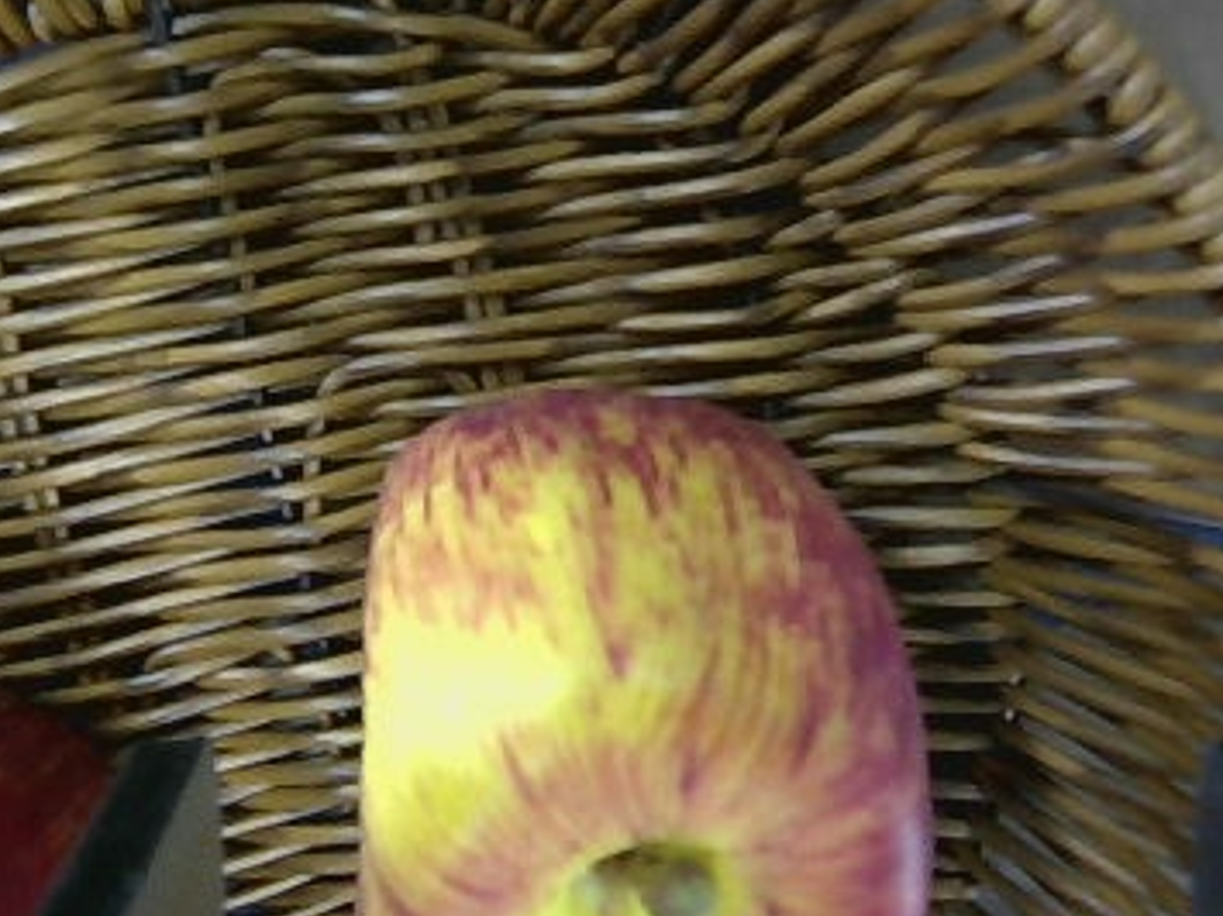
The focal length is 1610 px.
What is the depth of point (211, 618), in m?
0.225
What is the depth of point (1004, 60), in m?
0.178
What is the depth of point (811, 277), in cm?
21.1
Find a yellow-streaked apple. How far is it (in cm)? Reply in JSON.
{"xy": [649, 821], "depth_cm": 15.7}
